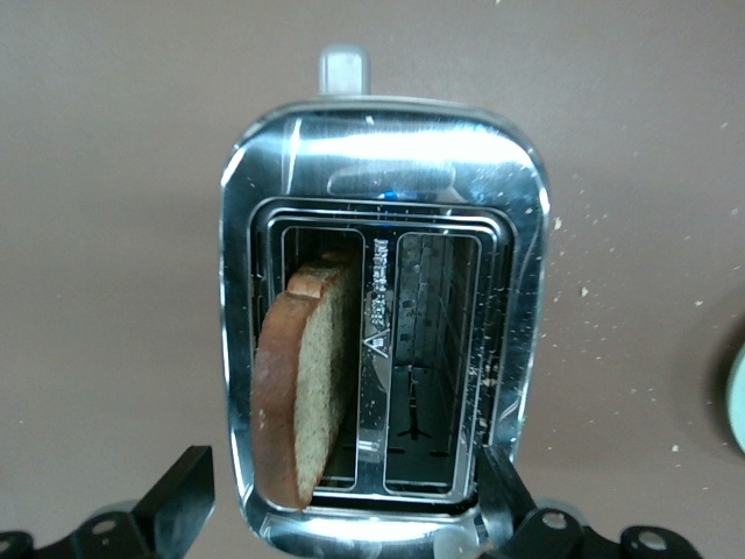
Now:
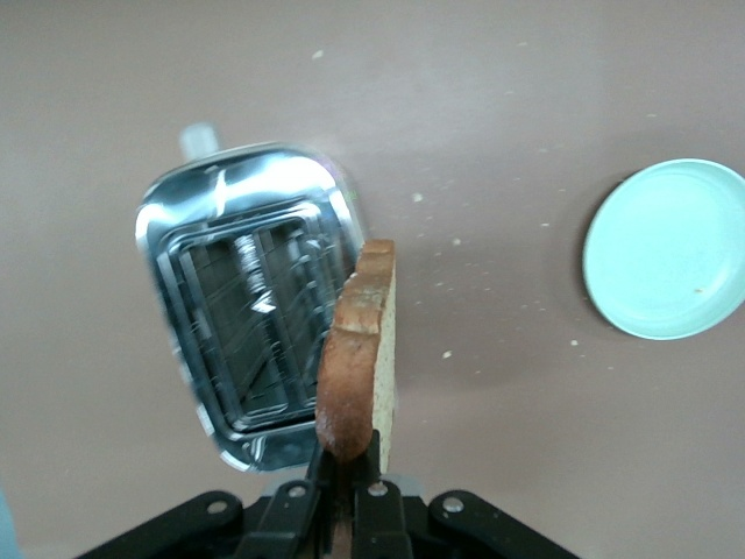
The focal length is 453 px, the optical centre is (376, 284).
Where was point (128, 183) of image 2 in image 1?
[194, 93]
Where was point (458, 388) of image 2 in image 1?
[518, 459]
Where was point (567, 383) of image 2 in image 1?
[647, 490]
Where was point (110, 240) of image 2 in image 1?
[150, 160]
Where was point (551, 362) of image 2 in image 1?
[638, 462]
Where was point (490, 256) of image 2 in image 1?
[617, 321]
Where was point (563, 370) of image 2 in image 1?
[649, 475]
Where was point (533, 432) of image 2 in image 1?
hidden
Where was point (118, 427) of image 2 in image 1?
[98, 388]
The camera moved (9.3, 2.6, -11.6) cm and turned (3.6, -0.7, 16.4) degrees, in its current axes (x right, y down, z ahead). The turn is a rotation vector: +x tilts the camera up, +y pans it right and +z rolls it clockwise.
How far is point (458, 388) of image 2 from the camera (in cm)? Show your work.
In image 1: (518, 459)
Lens distortion: small
With the camera's turn undone = (518, 459) rotated by (-3.6, 0.7, -16.4) degrees = (577, 443)
Parallax in x = 577 - 458 = 119 px
Pixels from centre = 577 - 376 = 201 px
Depth = (focal length * move right - pixels from centre * move ahead) / parallax = (453 * 9.3 - 201 * (-11.6)) / 119 = (4212.9 - (-2331.6)) / 119 = 6544.5 / 119 = 55.0 cm
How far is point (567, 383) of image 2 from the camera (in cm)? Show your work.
In image 1: (647, 490)
Lens distortion: small
With the camera's turn undone = (647, 490) rotated by (-3.6, 0.7, -16.4) degrees = (715, 437)
Parallax in x = 715 - 567 = 148 px
Pixels from centre = 715 - 376 = 339 px
Depth = (focal length * move right - pixels from centre * move ahead) / parallax = (453 * 9.3 - 339 * (-11.6)) / 148 = (4212.9 - (-3932.4)) / 148 = 8145.3 / 148 = 55.0 cm
